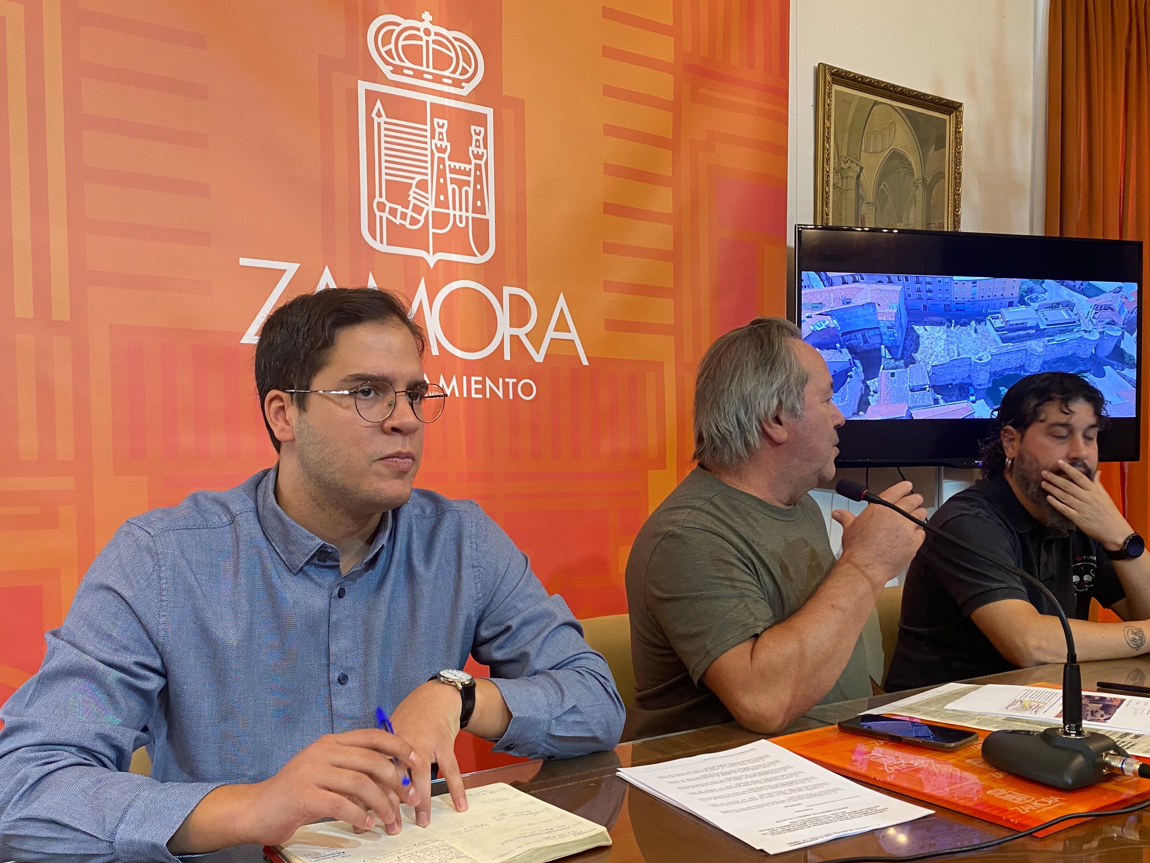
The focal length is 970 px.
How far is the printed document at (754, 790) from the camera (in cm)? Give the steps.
Opposite edges: (618, 772), (930, 812)
Real size across the view ~ 33.5 cm
Size in pixels = sqrt((930 - 618)**2 + (812 - 772)**2) = 315 px
Depth = focal length * real size / size in pixels = 970 * 33.5 / 315 = 103.2 cm
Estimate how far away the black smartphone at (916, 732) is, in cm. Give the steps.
Opposite edges: (847, 719), (970, 742)
Real size across the view ~ 15.9 cm
Size in pixels = sqrt((970 - 847)**2 + (742 - 719)**2) = 125 px
Depth = focal length * real size / size in pixels = 970 * 15.9 / 125 = 123.4 cm
